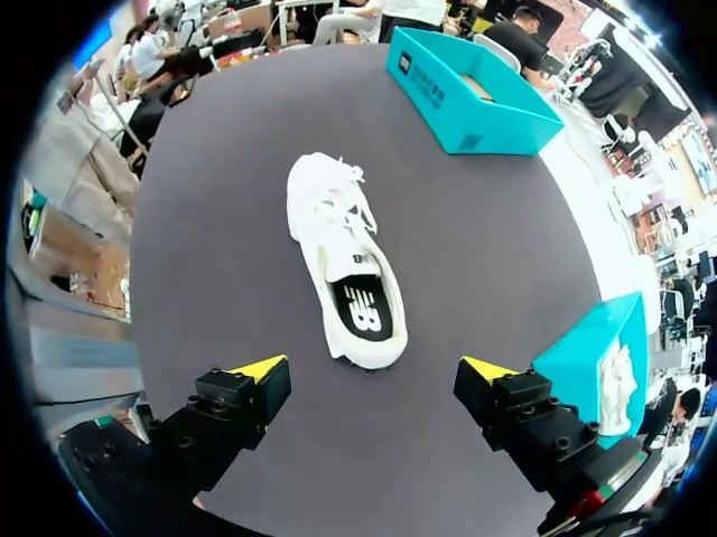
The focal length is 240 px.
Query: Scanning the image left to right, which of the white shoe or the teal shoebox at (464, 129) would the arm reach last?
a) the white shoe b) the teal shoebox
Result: b)
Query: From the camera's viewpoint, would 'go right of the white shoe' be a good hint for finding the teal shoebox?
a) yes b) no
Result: a)
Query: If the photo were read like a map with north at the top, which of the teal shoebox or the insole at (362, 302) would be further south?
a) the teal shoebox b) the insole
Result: b)
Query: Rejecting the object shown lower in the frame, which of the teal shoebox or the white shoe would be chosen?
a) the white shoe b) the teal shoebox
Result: b)
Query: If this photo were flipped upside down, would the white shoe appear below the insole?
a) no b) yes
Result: b)
